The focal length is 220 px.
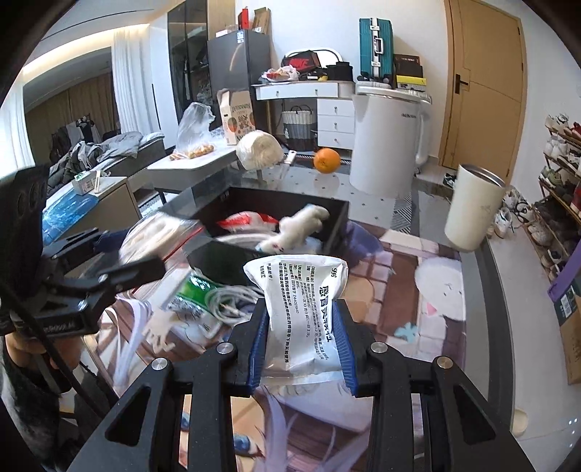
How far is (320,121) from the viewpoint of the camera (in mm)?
1796

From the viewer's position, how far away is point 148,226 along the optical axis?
166 mm

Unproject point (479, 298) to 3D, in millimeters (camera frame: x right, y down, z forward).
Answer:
(240, 63, 224)

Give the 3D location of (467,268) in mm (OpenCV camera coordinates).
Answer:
(250, 25, 267)

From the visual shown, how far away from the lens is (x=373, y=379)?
66mm

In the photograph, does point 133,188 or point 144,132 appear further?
point 144,132

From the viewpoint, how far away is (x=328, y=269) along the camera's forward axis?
132 mm

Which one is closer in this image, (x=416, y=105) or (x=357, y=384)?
(x=357, y=384)

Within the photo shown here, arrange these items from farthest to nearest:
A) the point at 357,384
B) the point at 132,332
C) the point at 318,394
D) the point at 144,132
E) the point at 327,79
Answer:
the point at 144,132 → the point at 327,79 → the point at 132,332 → the point at 318,394 → the point at 357,384

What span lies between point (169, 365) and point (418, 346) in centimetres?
21.8

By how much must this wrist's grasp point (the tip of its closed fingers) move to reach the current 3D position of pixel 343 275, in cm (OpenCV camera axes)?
(2.4, -2.2, 0.3)

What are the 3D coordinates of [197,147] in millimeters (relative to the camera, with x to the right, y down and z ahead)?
(-603, -608, 1095)

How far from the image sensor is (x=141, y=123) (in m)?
2.314

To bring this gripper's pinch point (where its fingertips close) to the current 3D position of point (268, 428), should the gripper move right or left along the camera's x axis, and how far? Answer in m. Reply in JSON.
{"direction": "left", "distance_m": 0.028}

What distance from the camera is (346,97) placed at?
157.4 cm

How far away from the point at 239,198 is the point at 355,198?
0.755ft

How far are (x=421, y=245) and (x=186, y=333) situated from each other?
1.118 ft

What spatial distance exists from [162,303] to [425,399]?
0.285 metres

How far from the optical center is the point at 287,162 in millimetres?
582

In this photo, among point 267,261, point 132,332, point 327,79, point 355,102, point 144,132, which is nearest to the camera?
point 267,261

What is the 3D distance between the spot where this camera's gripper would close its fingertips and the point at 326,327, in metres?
0.018

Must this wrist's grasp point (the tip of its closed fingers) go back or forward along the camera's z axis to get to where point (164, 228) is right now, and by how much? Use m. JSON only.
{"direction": "forward", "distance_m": 0.022}

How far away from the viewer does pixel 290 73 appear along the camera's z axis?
1626 mm

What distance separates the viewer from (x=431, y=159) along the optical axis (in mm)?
1962

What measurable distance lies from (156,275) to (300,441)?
0.561ft

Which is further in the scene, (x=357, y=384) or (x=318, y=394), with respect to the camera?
(x=318, y=394)

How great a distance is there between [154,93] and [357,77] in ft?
9.072
